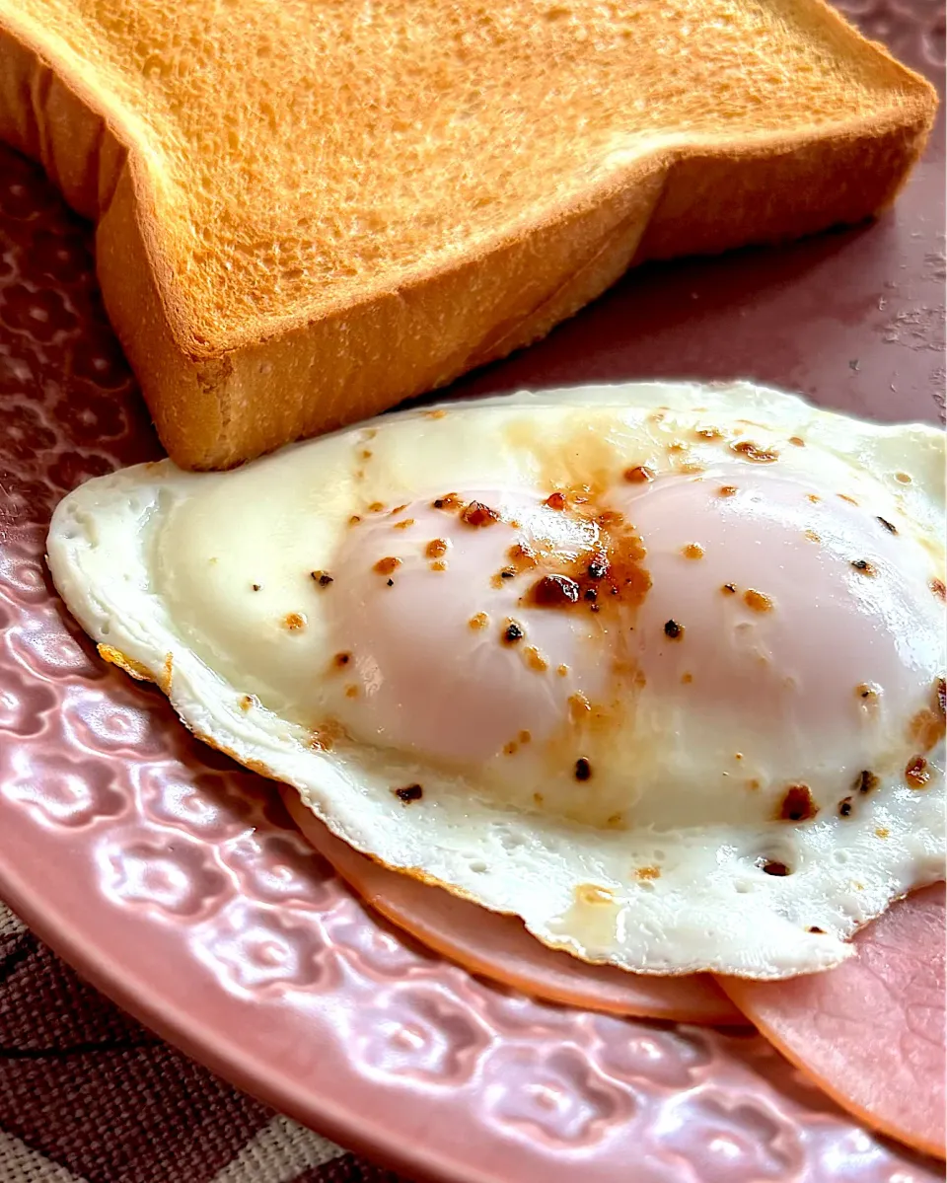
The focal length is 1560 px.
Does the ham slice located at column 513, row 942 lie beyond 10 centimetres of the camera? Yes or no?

yes

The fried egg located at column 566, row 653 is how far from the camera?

The depth is 20.1 centimetres.

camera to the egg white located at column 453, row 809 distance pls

Its depth is about 20.0 centimetres.

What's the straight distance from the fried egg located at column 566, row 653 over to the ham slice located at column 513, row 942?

It's about 3.7 centimetres.

